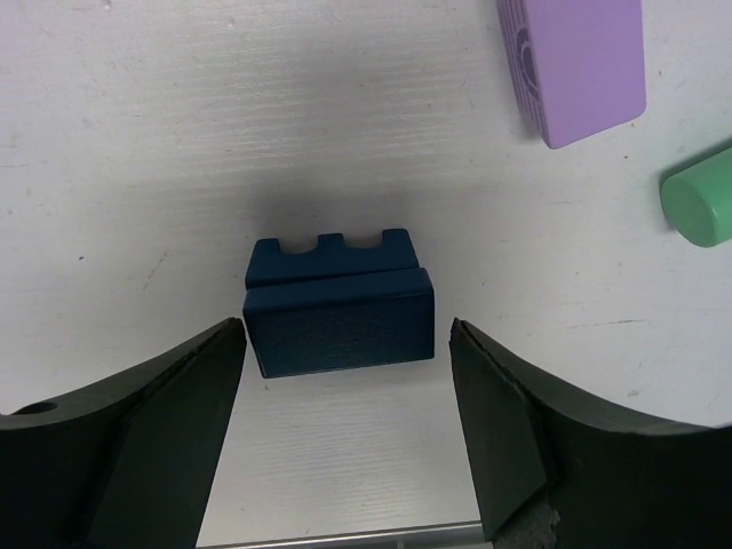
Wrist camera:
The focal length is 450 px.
Please indicate whether the purple block at <575, 50> is to the right or left of the gripper jaws in the image. -> Right.
To line up with the mint green cylinder, should the gripper head left or head right? -> Right.
Toward the notched blue block at <336, 305>: must the purple block at <575, 50> shift left or right in the frame? -> Left.
In the image, is the mint green cylinder down or up with respect to the purple block at <575, 50>? -> Down.
For moving the purple block at <575, 50> to the notched blue block at <336, 305>, state the direction in the image: up or down. -> Down.
